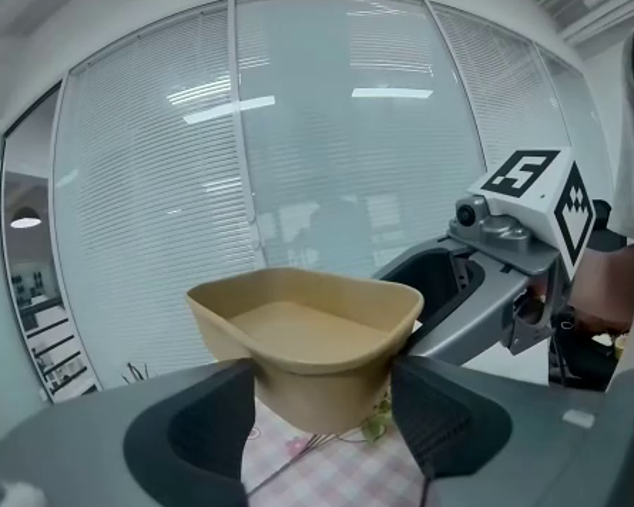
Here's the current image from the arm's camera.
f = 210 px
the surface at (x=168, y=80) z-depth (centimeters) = 71.3
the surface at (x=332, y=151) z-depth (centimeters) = 79.3
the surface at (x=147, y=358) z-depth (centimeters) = 82.8
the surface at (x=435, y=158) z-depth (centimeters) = 82.7
